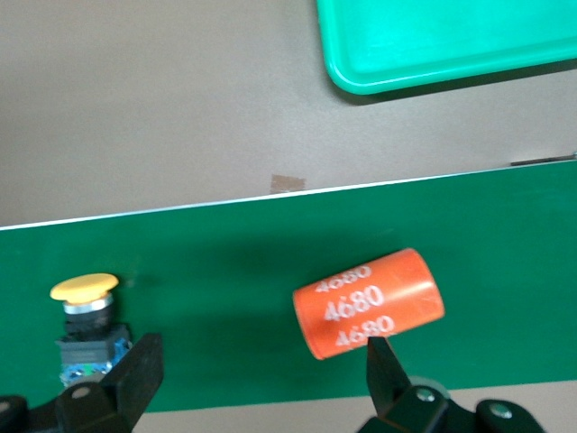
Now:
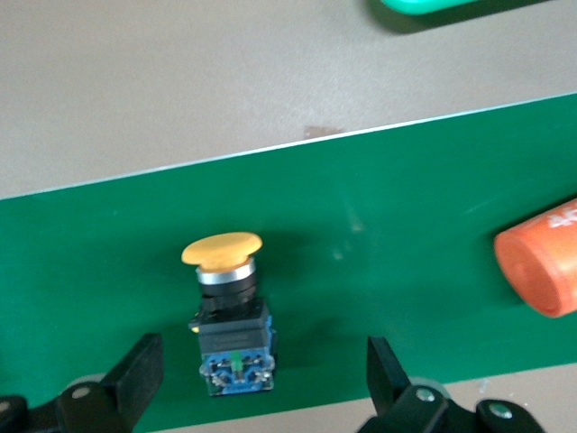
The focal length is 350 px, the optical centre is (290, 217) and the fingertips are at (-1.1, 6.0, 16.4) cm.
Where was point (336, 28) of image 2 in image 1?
[301, 98]
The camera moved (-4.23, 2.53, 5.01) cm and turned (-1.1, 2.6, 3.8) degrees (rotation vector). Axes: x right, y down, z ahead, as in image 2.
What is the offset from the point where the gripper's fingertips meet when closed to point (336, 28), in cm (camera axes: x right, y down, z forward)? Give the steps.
Same point in image 1: (301, 98)
Lens distortion: small
Corrected for the turn = (301, 98) rotated by (1.1, -2.6, -3.8) degrees = (277, 90)
Shift in y = 90 - 28 = 62 px
Pixels from centre = 90 - 217 = -127 px
Depth = (focal length × move down - pixels from centre × move ahead) / shift = (350 × 2.53 - (-127) × 5.01) / 62 = (885.5 - (-636.27)) / 62 = 1521.77 / 62 = 24.5 cm
Right of the camera ≈ 3.2 cm
Down from the camera ≈ -13.4 cm
Offset = (right, down, depth) - fingertips = (3.2, -13.4, 24.5) - (-1.1, 6.0, 16.4) = (4.3, -19.4, 8.1) cm
Is that point where the fingertips would close? no
